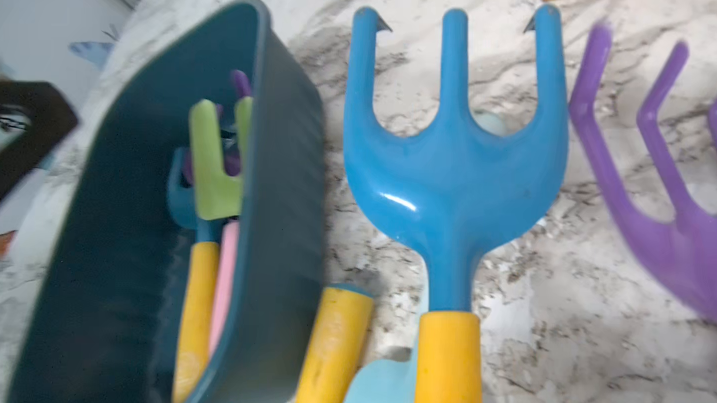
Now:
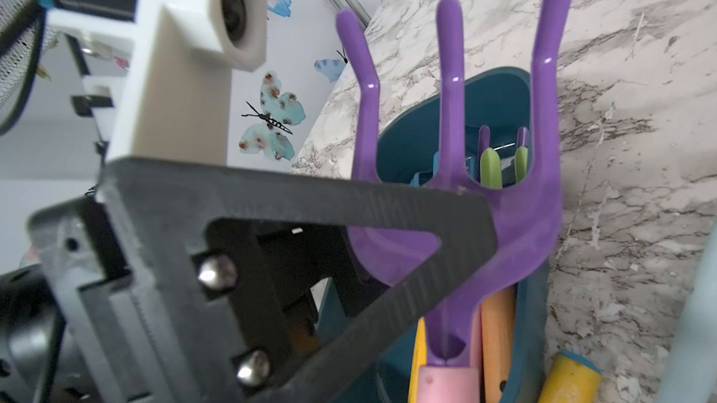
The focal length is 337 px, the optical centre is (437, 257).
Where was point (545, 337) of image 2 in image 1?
[324, 280]
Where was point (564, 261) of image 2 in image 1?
[342, 200]
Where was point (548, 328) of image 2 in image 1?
[330, 271]
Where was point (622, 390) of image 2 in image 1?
[396, 308]
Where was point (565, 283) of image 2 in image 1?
[344, 221]
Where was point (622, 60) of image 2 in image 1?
[382, 3]
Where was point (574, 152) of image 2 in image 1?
[346, 94]
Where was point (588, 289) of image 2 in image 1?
[363, 221]
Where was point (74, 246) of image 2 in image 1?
moved
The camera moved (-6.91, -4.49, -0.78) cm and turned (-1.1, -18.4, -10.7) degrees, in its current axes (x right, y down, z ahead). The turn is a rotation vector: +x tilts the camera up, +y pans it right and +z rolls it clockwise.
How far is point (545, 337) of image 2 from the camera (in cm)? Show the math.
Match in image 1: (324, 280)
Lens distortion: small
With the camera's turn undone = (324, 280) rotated by (1.1, 18.4, 10.7) degrees = (434, 262)
Parallax in x = 434 - 545 = -111 px
Pixels from centre = 434 - 437 = -3 px
Depth = (focal length · move right - pixels from centre · move ahead) / parallax = (337 · (-6.91) - (-3) · (-0.78)) / (-111) = (-2328.67 - 2.34) / (-111) = -2331.01 / (-111) = 21.0 cm
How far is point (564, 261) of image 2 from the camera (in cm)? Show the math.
Match in image 1: (342, 200)
Lens distortion: small
With the camera's turn undone = (342, 200) rotated by (1.1, 18.4, 10.7) degrees = (464, 189)
Parallax in x = 464 - 564 = -100 px
Pixels from centre = 464 - 437 = 27 px
Depth = (focal length · move right - pixels from centre · move ahead) / parallax = (337 · (-6.91) - 27 · (-0.78)) / (-100) = (-2328.67 - (-21.06)) / (-100) = -2307.61 / (-100) = 23.1 cm
